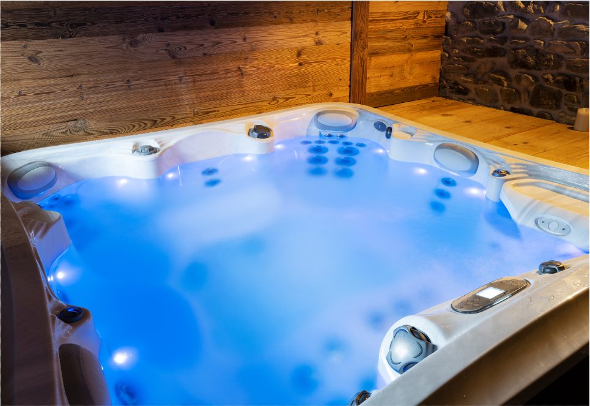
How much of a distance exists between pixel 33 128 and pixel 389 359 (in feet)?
6.77

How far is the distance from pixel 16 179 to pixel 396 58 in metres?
2.58

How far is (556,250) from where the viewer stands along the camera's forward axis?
1.49m

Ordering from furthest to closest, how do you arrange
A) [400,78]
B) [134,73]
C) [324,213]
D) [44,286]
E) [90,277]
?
[400,78], [134,73], [324,213], [90,277], [44,286]

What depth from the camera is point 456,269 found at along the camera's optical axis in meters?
1.49

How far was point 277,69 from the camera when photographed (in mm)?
2682

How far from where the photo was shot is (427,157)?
83.3 inches

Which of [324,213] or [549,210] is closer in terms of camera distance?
[549,210]

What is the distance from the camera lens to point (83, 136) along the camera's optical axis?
2270mm

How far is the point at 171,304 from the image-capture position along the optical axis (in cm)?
138

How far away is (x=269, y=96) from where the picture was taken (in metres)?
2.74

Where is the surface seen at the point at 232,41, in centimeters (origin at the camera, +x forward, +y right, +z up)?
(246, -36, 93)

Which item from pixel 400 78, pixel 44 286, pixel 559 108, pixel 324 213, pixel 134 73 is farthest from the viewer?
pixel 400 78

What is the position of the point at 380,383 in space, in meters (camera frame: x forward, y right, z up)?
(1.00, 0.20, -0.42)

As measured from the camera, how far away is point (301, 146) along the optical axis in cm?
239

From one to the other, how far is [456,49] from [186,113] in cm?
218

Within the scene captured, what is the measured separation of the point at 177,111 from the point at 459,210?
5.35ft

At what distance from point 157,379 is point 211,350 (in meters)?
0.16

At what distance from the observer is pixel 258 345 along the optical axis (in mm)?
1236

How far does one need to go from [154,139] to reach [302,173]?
75cm

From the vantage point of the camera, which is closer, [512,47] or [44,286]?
[44,286]

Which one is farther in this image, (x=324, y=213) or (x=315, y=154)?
(x=315, y=154)

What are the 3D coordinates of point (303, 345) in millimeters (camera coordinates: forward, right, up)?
(1231, 25, -410)
